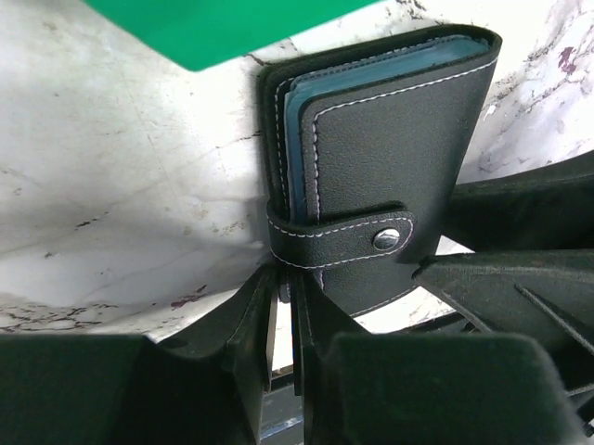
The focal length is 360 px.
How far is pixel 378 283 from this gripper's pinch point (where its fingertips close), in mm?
39

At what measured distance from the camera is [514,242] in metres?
0.17

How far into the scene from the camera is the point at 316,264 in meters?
0.12

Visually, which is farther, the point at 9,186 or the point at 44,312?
the point at 44,312

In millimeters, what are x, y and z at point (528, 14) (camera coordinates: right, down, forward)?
(86, -80, 136)

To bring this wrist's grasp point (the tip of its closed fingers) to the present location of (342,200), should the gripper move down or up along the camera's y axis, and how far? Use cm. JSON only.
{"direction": "up", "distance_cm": 2.7}

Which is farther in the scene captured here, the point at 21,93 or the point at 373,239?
the point at 373,239

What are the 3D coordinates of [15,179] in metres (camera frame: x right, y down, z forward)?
(-0.063, -0.011, 0.080)

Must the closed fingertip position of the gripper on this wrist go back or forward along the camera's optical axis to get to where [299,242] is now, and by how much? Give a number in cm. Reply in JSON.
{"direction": "back", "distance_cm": 3.4}

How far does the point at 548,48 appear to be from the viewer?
0.16 meters

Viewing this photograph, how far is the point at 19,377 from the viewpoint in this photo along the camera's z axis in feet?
0.10

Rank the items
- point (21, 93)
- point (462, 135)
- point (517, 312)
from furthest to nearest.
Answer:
point (517, 312) → point (462, 135) → point (21, 93)

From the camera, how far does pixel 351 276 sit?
0.458 feet

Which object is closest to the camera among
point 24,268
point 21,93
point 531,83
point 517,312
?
point 21,93

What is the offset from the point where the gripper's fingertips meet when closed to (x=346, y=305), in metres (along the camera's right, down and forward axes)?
(0.026, 0.014, 0.004)

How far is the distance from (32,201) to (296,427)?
29.2 centimetres

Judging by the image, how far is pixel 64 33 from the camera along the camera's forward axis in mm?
68

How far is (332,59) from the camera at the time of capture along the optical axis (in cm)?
9.9

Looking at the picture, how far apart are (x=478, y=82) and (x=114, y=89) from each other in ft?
0.31

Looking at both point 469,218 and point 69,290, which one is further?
point 469,218

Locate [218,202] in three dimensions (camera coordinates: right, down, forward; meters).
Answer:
(-0.026, -0.008, 0.114)

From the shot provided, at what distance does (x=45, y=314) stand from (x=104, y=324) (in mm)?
19

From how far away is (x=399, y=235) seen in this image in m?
0.13

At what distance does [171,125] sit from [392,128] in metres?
0.06

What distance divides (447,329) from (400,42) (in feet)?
1.09

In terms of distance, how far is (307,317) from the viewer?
8.8cm

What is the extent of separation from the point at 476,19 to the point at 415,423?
0.14 metres
